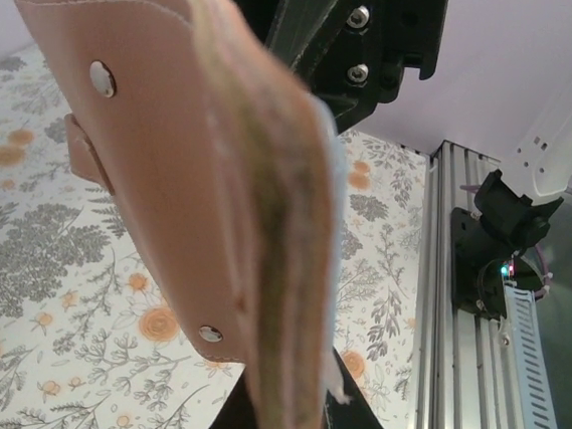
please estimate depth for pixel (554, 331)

56.0 cm

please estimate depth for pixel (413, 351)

48.9 cm

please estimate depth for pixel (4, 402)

35.1 cm

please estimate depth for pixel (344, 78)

15.4 cm

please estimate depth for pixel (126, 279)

45.9 cm

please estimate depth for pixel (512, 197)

51.3 cm

